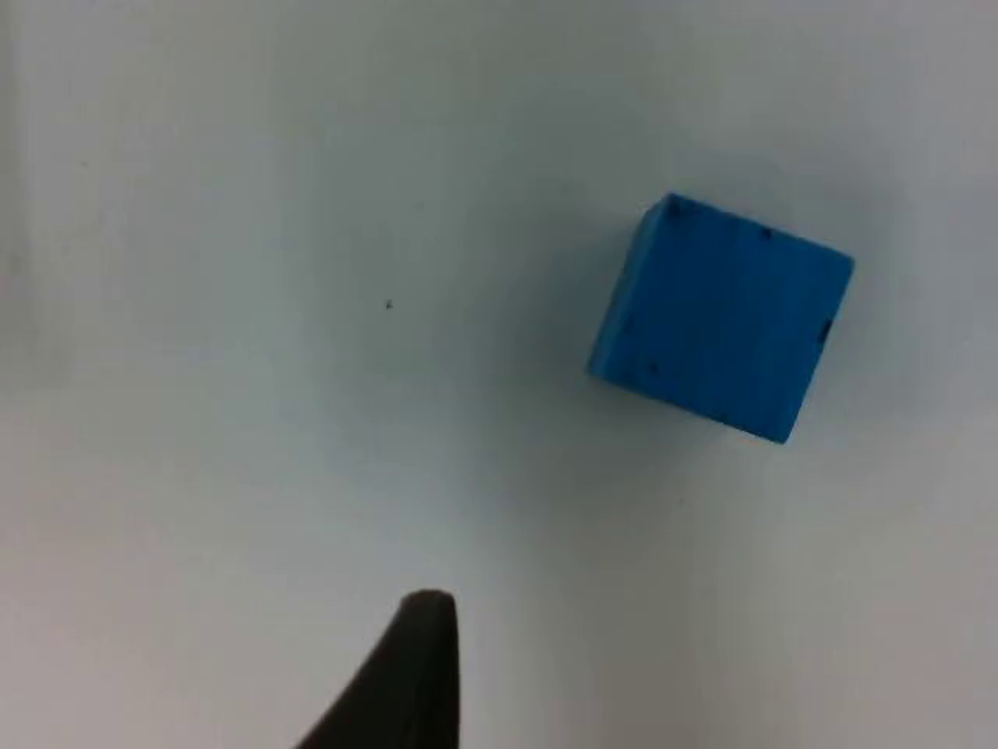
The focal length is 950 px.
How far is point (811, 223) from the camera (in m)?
0.284
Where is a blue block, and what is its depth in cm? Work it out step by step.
Pixel: (725, 303)
Opposite edges: (687, 408), (755, 223)
Apparent span = sqrt((755 - 687)^2 + (408 - 223)^2) = 197 px
Real span: about 4.8 cm
Distance from the camera = focal length * real span / apparent span = 950 * 4.8 / 197 = 23.1 cm
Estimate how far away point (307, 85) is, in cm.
28.7
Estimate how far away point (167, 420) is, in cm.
29.0
